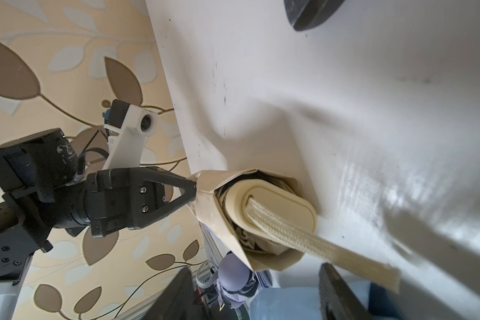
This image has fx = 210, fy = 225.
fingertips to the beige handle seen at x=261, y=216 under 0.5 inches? no
